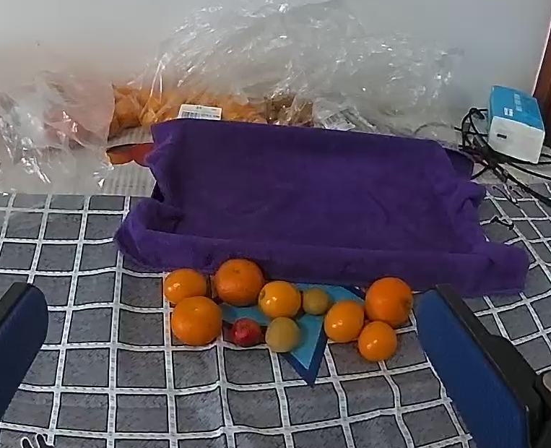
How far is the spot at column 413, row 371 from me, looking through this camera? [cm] about 33.4 cm
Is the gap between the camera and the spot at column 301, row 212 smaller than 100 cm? yes
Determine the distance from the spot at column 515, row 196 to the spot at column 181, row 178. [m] about 0.418 m
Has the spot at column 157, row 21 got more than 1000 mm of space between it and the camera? no
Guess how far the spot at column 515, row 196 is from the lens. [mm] about 521 mm
